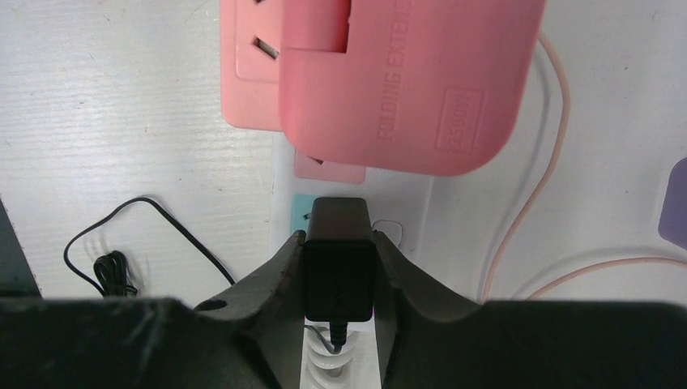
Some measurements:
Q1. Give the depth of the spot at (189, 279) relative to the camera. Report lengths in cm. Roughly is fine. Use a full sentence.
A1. The camera is separated from the spot at (189, 279) by 22 cm.

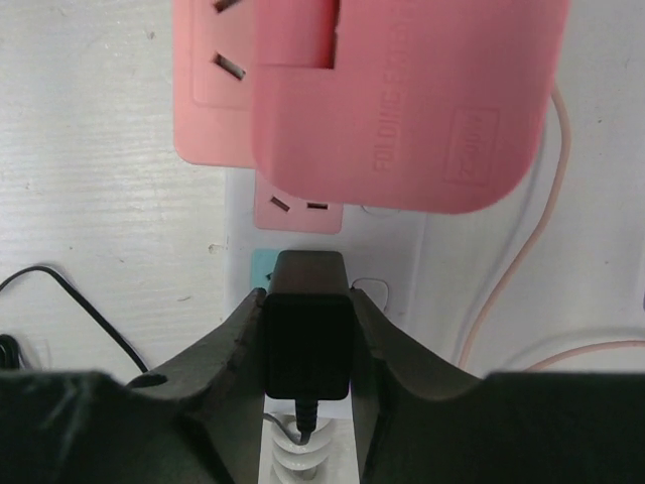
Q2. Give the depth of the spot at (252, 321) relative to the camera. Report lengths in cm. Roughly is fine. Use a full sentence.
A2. The camera is separated from the spot at (252, 321) by 11 cm.

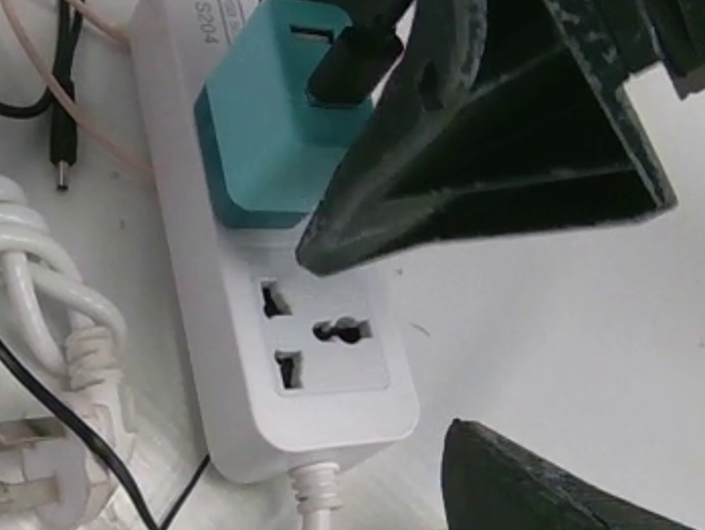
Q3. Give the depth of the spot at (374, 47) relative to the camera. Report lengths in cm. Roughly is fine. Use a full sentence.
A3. The camera is separated from the spot at (374, 47) by 20 cm.

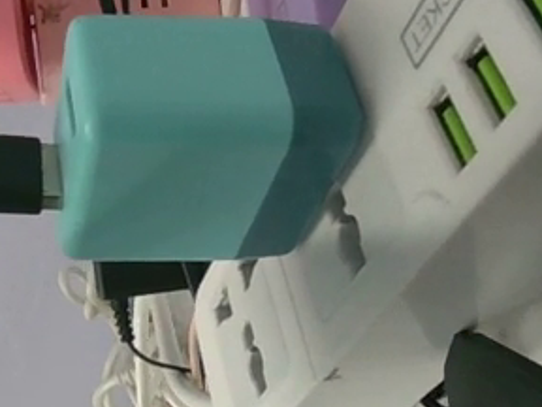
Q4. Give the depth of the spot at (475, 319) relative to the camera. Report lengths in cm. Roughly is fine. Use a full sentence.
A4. The camera is separated from the spot at (475, 319) by 14 cm.

